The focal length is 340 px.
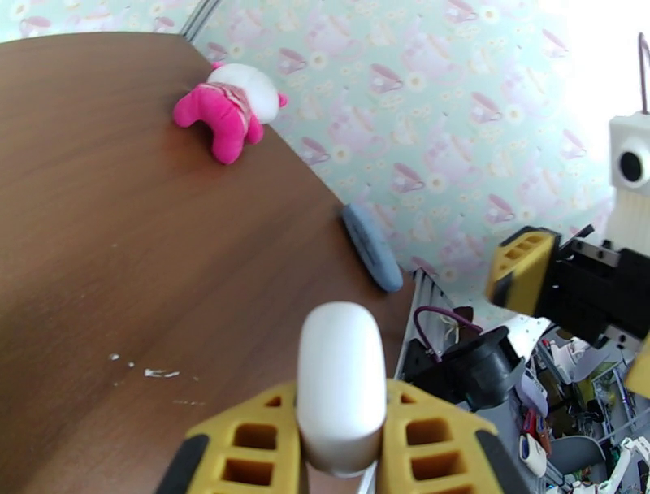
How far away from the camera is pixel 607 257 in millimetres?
168

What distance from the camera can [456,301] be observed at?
2.225 ft

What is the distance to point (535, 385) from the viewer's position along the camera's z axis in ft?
2.15

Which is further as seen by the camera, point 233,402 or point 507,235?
point 507,235

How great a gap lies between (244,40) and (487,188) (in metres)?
0.58

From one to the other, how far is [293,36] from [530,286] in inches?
24.62

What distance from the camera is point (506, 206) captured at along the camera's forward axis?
23.19 inches

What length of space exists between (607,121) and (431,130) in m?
0.38

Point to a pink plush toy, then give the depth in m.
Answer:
(231, 110), 0.394 m

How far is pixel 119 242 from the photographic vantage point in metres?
0.26

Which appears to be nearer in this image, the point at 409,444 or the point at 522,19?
the point at 409,444

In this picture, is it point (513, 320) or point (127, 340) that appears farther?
point (513, 320)

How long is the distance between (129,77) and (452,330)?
2.237ft

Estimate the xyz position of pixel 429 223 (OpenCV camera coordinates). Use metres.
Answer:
(0.183, -0.018, 0.645)

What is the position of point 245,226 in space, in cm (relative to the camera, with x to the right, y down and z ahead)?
(-10.3, -0.7, 39.3)

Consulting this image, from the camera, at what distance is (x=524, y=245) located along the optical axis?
7.45 inches

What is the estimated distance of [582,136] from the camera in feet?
1.62

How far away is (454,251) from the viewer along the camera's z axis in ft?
2.12
